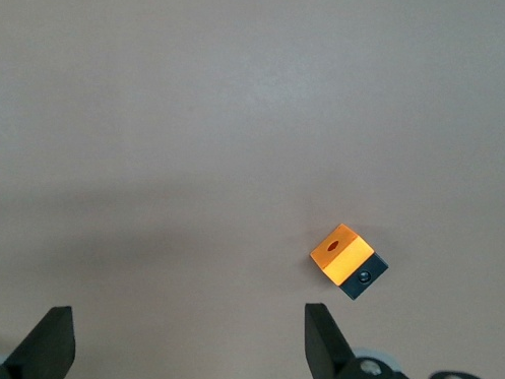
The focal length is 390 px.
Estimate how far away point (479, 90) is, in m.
0.596
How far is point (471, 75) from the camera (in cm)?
59.3
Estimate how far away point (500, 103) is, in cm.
59.9
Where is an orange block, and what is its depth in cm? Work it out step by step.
Location: (342, 252)
Endpoints: (323, 271), (359, 235)
Apparent size = sqrt((359 - 323)^2 + (271 - 235)^2) = 51 px
Real size ≈ 7.1 cm
Distance = focal length * real size / apparent size = 390 * 7.1 / 51 = 54.3 cm
